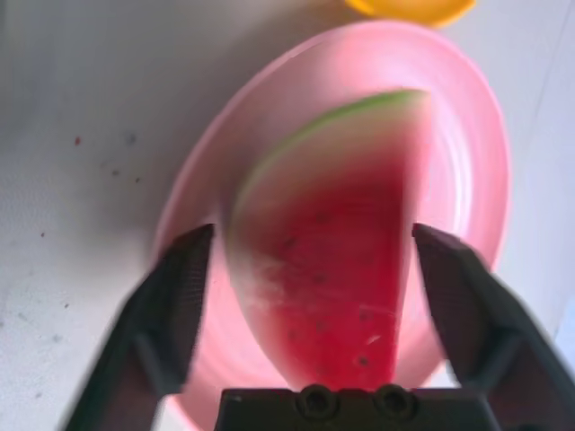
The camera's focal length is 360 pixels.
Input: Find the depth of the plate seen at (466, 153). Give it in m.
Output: 0.193 metres
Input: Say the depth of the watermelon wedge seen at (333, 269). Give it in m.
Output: 0.131 metres
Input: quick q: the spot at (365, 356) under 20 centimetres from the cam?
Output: yep
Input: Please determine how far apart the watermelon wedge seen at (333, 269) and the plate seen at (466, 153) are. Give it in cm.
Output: 11.6 centimetres
